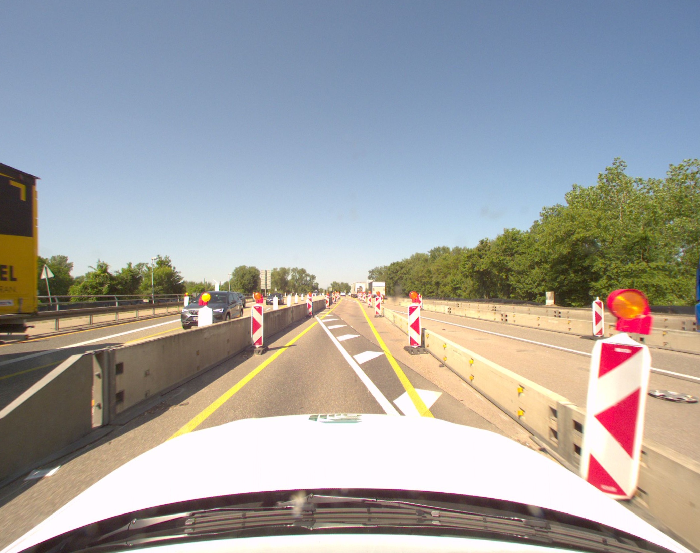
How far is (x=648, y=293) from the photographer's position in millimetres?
24535

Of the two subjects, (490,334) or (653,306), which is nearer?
(490,334)

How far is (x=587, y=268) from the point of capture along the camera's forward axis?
30.5 metres

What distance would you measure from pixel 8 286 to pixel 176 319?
1210 cm

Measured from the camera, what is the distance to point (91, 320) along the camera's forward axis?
1403 cm

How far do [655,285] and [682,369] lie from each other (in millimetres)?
24285

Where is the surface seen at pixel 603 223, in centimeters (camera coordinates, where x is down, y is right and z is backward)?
(-430, 2109, -2876)

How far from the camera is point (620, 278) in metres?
27.6

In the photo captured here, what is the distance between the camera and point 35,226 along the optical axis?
670 centimetres

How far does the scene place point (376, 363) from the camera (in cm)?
705

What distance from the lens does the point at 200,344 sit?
19.2 feet

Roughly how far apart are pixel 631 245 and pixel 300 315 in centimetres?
2606

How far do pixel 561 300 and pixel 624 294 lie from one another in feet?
19.8

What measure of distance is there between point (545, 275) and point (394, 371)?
34.8 m

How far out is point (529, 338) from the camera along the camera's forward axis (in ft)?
34.4

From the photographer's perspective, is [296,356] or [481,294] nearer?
[296,356]

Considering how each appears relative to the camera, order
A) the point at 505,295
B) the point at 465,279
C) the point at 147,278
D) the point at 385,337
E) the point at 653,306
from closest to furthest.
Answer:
the point at 385,337 → the point at 653,306 → the point at 147,278 → the point at 505,295 → the point at 465,279

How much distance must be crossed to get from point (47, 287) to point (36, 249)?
88 cm

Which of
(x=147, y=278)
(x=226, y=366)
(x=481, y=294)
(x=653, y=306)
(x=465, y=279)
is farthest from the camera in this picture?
(x=465, y=279)

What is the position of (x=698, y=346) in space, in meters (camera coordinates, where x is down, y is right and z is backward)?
(1.63, 8.04, -7.98)

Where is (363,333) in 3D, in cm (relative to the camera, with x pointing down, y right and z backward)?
(216, 45, -1222)

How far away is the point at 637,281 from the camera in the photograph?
24.2 m

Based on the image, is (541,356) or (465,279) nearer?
(541,356)
